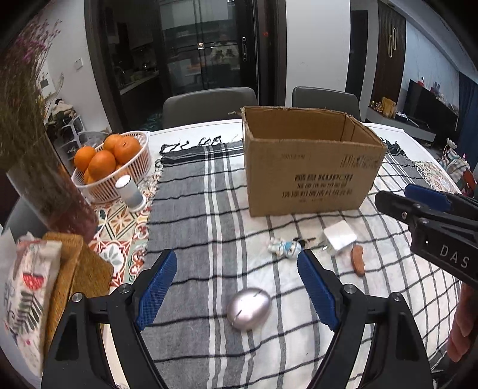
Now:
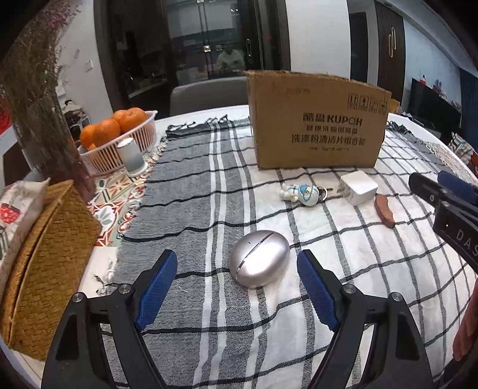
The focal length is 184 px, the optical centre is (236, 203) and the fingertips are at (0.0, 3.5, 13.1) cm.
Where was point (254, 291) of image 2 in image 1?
[245, 331]
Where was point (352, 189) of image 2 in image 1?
[331, 244]
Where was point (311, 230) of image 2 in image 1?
[291, 281]
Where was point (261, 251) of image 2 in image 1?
[250, 305]
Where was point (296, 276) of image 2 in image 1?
[276, 320]
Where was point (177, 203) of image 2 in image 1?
[179, 250]
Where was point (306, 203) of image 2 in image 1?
[289, 257]
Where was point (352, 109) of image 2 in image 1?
[344, 167]
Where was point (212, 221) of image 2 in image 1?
[211, 273]
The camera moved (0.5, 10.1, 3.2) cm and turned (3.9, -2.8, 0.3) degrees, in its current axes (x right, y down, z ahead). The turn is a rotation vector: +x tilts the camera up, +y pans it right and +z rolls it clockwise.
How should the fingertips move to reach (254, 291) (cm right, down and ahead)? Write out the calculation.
Match in image 1: (245, 331)
Lens distortion: too large to triangulate
Depth ≈ 15.9 cm
Right of the camera ≈ 1.7 cm
Down from the camera ≈ 8.3 cm
Offset = (right, down, depth) − fingertips = (1.7, 8.3, 15.9) − (0.0, 3.5, 13.1) = (1.7, 4.8, 2.8) cm
If I closed now, would that point be between the fingertips? no
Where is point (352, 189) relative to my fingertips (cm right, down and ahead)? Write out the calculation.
Match in image 1: (331, 244)
Lens distortion: too large to triangulate
Depth ≈ 21.6 cm
Right of the camera ≈ 15.8 cm
Down from the camera ≈ -1.9 cm
Offset = (right, down, depth) − fingertips = (15.8, -1.9, 21.6) − (0.0, 3.5, 13.1) = (15.8, -5.4, 8.5) cm
If I closed now, would that point be between the fingertips? no
